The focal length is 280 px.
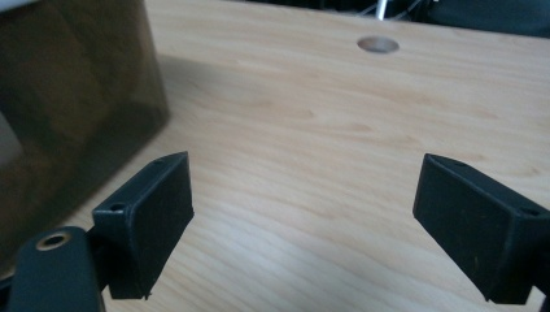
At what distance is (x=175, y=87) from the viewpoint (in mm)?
293

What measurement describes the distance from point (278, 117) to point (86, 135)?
147 millimetres

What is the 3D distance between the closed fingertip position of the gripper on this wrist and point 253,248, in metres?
0.074

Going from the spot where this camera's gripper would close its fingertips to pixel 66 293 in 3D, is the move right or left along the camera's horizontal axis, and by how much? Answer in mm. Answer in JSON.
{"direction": "left", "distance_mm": 44}

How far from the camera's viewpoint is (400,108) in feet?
0.836

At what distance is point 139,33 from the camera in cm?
21.3

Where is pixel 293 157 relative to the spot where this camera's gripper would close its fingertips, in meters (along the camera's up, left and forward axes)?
(0.005, -0.006, 0.103)

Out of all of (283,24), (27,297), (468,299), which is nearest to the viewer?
(27,297)

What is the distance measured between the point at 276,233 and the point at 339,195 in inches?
1.97

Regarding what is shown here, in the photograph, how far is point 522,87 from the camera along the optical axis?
0.271m

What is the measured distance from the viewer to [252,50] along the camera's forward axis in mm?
349

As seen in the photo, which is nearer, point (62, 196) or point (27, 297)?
point (27, 297)

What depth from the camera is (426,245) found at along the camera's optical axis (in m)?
0.162

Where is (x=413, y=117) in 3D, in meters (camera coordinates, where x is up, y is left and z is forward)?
(0.033, -0.121, 0.245)

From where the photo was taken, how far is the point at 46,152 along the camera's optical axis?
17.4cm

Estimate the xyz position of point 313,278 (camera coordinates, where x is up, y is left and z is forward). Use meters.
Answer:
(-0.066, -0.021, 0.151)

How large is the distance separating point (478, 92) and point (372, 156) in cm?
14.4

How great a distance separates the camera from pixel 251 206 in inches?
7.32

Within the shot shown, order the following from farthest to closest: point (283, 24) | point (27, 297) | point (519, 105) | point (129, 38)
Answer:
point (283, 24) > point (519, 105) > point (129, 38) > point (27, 297)

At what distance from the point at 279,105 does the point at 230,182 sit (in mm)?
99

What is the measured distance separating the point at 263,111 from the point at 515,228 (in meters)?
0.215

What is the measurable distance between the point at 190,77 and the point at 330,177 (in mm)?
197

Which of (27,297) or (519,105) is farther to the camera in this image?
(519,105)

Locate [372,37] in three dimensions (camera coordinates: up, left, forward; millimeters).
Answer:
(154, -128, 365)

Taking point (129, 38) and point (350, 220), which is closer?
point (350, 220)

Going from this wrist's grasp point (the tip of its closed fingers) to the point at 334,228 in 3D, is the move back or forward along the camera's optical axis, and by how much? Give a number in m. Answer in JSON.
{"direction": "forward", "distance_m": 0.060}

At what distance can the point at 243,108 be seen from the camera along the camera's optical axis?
26.3cm
